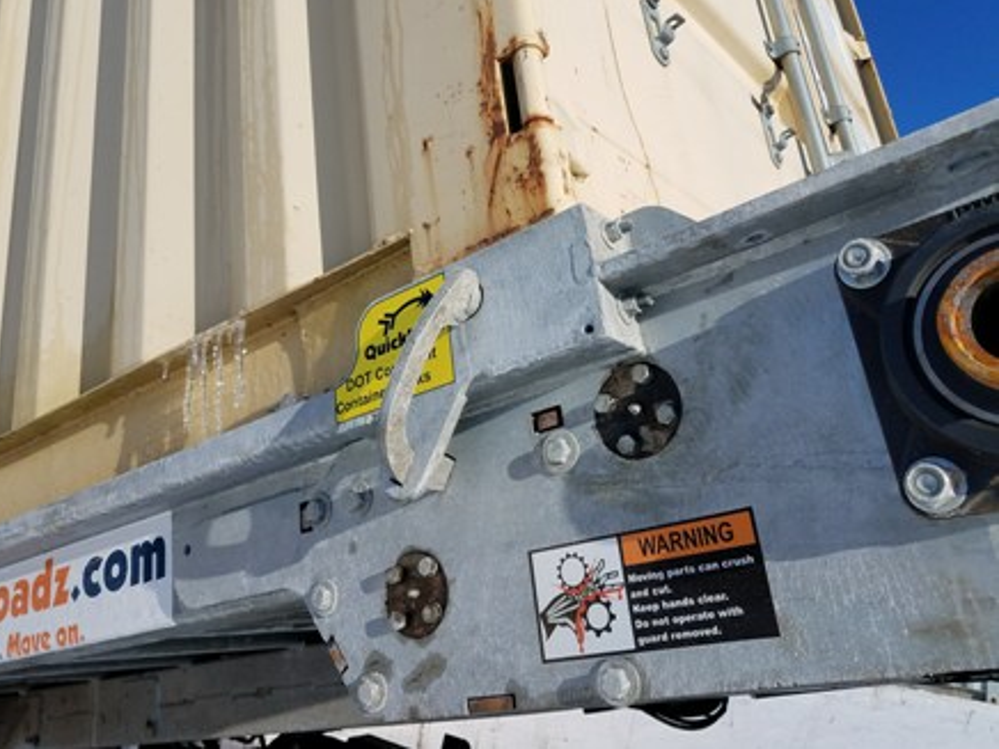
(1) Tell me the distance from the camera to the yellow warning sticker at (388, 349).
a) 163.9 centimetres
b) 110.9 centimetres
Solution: b
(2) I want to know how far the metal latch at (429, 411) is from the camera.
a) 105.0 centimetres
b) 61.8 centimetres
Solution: a
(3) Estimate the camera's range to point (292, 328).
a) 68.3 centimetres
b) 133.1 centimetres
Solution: b
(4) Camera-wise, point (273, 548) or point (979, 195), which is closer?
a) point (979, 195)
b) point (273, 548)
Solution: a
